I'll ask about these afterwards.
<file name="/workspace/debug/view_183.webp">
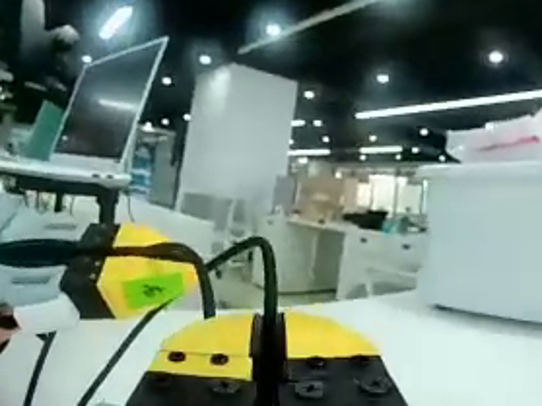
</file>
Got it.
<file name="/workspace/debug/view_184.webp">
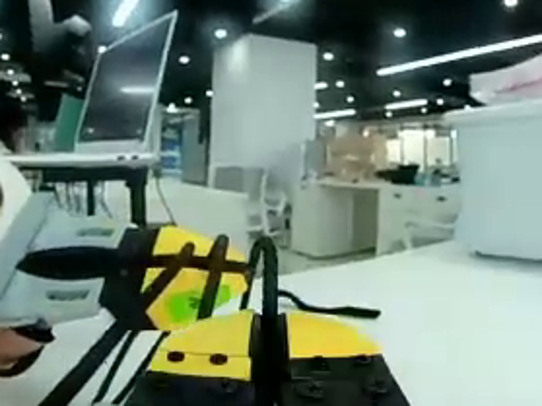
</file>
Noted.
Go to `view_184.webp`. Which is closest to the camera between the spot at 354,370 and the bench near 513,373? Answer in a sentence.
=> Weighing the spot at 354,370 against the bench near 513,373 for camera distance, the nearer is the spot at 354,370.
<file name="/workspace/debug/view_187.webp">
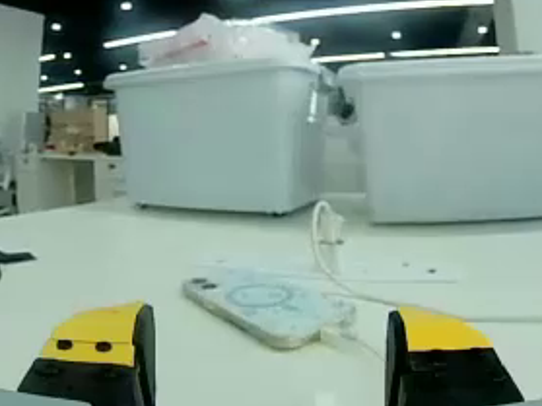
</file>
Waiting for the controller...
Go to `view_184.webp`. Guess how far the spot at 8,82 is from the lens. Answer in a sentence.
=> The depth at the spot at 8,82 is 508.4 cm.
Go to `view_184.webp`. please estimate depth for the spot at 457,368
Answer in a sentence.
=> The camera's distance to the spot at 457,368 comes out to 31.4 cm.
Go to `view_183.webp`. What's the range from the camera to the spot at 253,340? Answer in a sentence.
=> The estimated depth of the spot at 253,340 from the camera is 9.4 cm.
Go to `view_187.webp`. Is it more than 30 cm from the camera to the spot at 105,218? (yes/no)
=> yes
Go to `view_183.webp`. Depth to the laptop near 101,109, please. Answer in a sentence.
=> The depth at the laptop near 101,109 is 71.9 cm.
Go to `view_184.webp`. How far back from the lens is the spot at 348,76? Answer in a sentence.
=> The spot at 348,76 appears at a camera distance of 543.8 cm.
